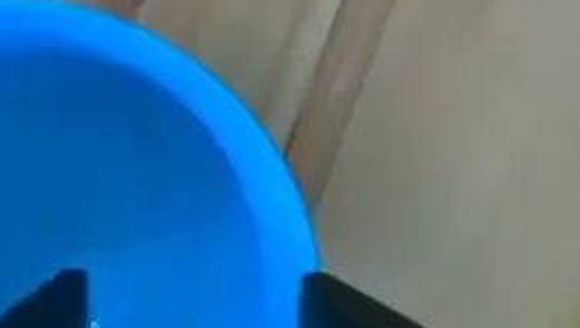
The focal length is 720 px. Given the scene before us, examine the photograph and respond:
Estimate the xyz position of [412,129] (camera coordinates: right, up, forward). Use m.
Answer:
(0.027, 0.008, 0.177)

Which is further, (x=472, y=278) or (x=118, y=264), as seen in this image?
(x=472, y=278)

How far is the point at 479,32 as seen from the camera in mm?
177

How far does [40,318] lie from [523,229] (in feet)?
0.431

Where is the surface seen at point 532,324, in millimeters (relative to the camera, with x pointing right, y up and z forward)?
(56, -39, 185)

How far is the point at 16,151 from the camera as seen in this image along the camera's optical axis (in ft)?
0.480

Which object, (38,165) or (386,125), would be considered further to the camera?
(386,125)

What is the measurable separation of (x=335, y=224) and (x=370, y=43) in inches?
1.69

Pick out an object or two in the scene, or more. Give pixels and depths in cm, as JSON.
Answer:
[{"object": "blue mini bowl", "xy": [16, 233], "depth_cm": 15.3}]

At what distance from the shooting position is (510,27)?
17.7cm

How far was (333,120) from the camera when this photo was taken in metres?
0.174

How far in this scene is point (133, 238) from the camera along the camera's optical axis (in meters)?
0.161

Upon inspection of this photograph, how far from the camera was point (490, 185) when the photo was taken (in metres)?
0.180

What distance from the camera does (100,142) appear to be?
15.2 centimetres

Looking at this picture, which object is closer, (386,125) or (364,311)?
(364,311)

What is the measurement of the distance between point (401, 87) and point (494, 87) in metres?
0.021

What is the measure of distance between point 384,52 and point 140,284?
0.255 feet

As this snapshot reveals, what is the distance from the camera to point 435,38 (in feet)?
0.576
